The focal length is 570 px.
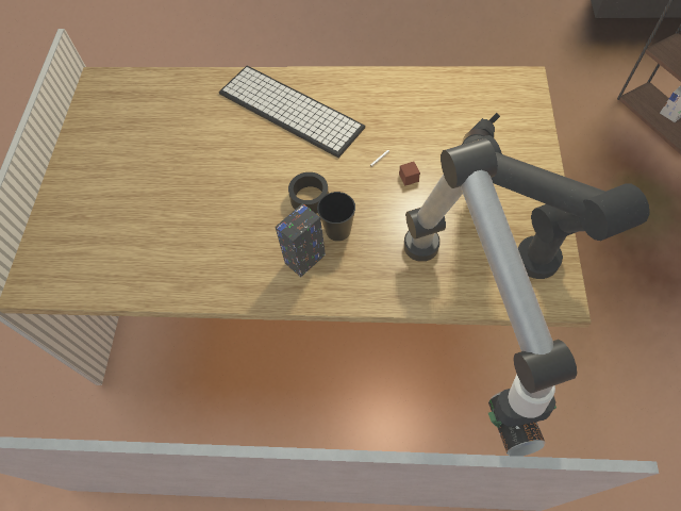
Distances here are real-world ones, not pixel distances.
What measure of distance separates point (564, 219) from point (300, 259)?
574 millimetres

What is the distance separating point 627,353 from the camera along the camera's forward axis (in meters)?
1.894

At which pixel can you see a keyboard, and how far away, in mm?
[293,111], 1614 mm

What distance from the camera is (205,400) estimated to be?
6.157ft

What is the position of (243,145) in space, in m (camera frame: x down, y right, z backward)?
(-0.308, -0.272, -1.583)

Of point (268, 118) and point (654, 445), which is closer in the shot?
point (268, 118)

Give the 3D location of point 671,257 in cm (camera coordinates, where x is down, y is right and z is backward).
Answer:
(0.6, 120.5, -205.9)

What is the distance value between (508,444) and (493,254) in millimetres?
390

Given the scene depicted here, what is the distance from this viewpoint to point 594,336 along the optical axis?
1.927 meters

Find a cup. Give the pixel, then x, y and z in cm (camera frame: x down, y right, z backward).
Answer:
[336,212], at (-10.8, -0.9, -142.3)

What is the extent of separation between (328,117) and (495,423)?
943mm

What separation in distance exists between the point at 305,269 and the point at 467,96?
2.361 ft

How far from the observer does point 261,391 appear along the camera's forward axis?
188.4 centimetres

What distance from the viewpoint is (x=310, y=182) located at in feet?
4.883

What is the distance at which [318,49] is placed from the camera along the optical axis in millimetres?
2653

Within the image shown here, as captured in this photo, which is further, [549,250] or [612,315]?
[612,315]

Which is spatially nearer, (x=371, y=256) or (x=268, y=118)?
(x=371, y=256)

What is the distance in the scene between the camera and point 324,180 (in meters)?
1.454

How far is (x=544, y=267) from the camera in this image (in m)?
1.323

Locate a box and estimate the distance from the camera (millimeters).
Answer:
(301, 240), 1252 millimeters
